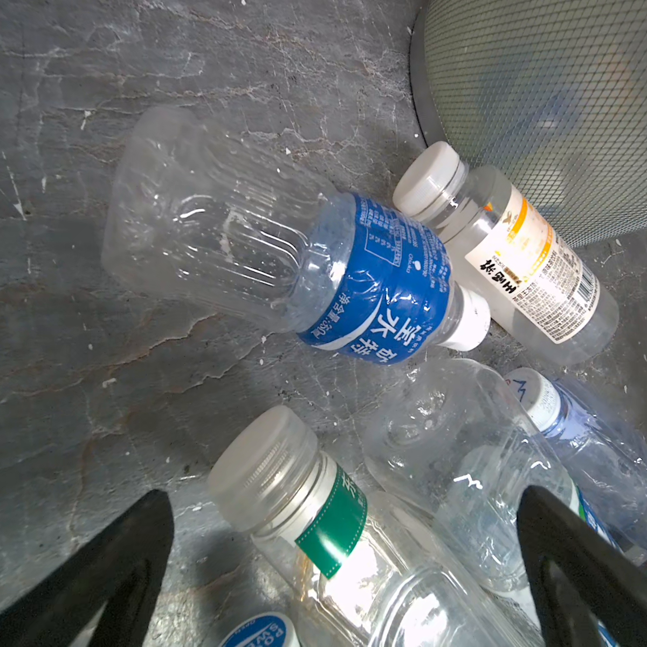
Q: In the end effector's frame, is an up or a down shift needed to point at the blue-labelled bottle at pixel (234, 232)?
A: up
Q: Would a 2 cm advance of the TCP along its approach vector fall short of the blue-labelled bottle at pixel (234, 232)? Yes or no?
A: yes
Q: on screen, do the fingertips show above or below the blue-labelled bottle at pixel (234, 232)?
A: below
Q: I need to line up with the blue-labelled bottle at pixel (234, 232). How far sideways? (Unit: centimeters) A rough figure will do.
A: 3 cm left
